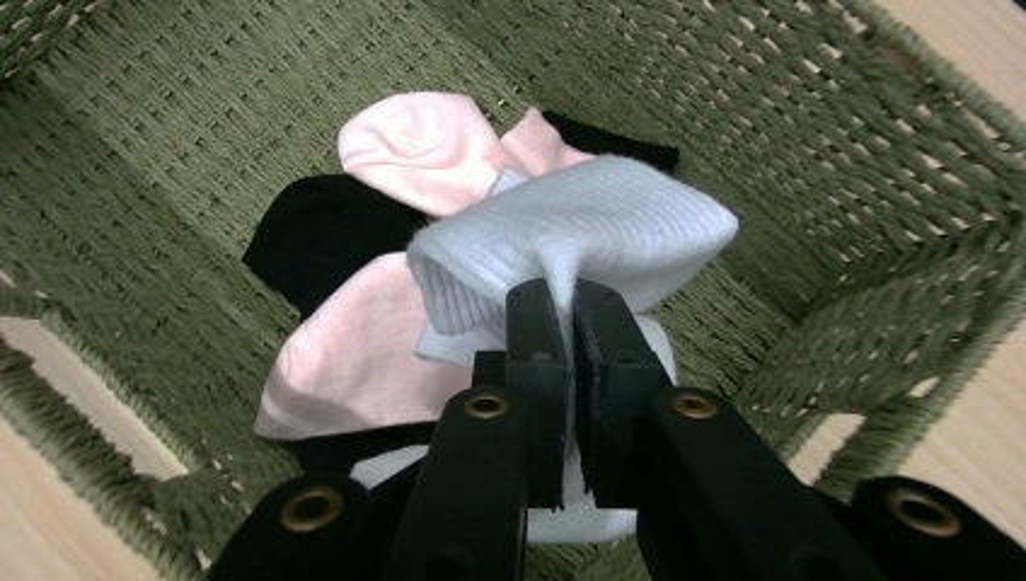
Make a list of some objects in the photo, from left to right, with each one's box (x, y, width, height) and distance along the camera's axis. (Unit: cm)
green woven basket: [0, 0, 1026, 579]; 23.5 cm
black sock: [242, 174, 184, 146]; 25.3 cm
pink sock: [254, 252, 218, 189]; 22.7 cm
pink sock: [339, 92, 167, 123]; 26.1 cm
pink sock: [498, 109, 95, 68]; 24.7 cm
black sock: [542, 111, 138, 63]; 26.1 cm

